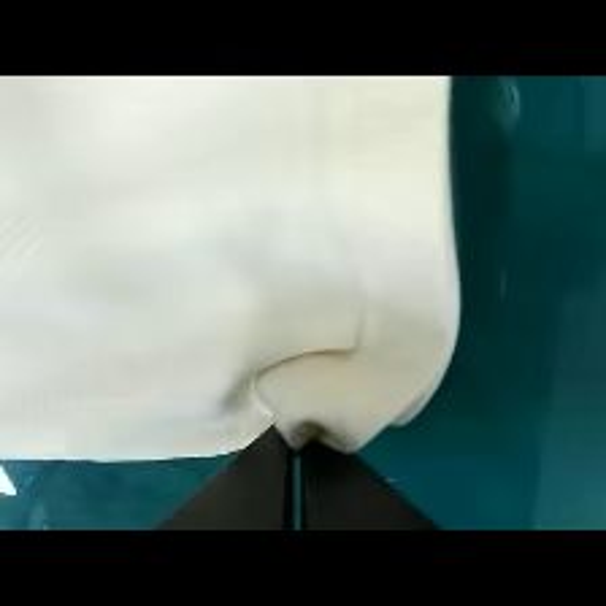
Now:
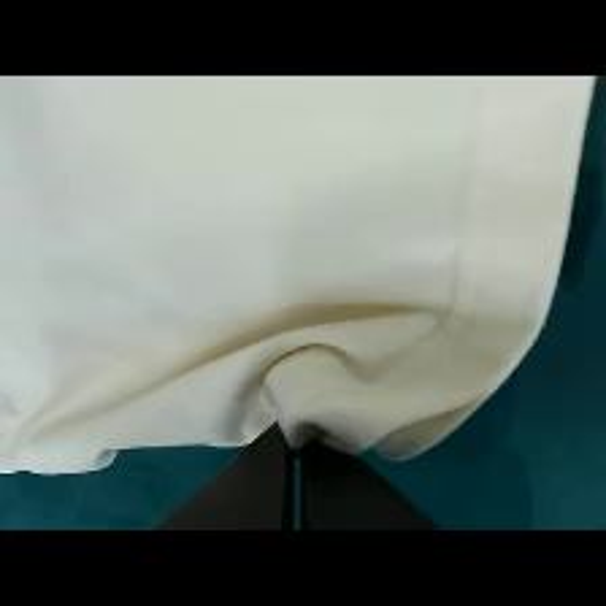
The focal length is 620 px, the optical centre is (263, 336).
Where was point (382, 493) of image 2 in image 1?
on the gripper
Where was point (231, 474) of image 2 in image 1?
on the gripper
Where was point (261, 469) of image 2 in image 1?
on the gripper
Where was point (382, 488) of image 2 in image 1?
on the gripper
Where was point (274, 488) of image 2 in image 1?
on the gripper
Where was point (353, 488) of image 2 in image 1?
on the gripper
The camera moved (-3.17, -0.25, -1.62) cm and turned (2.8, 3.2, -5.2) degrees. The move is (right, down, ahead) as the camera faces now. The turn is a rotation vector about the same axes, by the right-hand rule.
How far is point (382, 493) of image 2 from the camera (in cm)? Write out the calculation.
Same point in image 1: it moves with the camera, so can't triangulate
Depth by eye ≈ 11.7 cm
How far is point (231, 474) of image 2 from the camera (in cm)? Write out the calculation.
Same point in image 1: it moves with the camera, so can't triangulate
Depth by eye ≈ 12.5 cm
